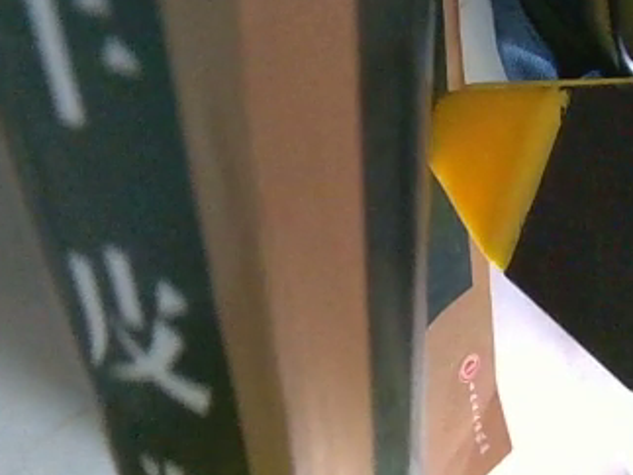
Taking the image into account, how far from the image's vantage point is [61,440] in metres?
0.13

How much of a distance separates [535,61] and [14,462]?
0.479 ft

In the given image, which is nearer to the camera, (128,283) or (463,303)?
(128,283)

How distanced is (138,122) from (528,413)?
26.2cm

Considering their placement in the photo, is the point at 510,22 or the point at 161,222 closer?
the point at 161,222

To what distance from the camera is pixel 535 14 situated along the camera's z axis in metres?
0.17

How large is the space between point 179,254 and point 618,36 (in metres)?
0.16

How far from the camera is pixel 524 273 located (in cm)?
13.6

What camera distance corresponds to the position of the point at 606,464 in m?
0.37

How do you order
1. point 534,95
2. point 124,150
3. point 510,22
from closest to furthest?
1. point 124,150
2. point 534,95
3. point 510,22

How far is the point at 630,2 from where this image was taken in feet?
0.55

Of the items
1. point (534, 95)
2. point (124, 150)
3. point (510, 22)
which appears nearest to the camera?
point (124, 150)

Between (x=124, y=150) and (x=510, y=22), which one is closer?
(x=124, y=150)

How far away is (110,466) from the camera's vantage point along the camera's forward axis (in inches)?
5.59

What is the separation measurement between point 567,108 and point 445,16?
4.8cm

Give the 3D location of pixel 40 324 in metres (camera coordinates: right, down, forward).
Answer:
(-0.042, 0.014, 0.125)

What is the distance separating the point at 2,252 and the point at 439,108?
0.281 ft

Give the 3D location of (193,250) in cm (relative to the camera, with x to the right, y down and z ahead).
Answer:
(-0.7, 0.1, 4.4)

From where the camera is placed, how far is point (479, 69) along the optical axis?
0.19 m

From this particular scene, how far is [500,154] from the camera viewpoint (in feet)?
0.45

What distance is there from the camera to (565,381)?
29.7 centimetres

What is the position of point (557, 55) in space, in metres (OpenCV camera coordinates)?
(0.058, -0.044, 0.181)

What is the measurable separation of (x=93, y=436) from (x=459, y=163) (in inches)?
3.26
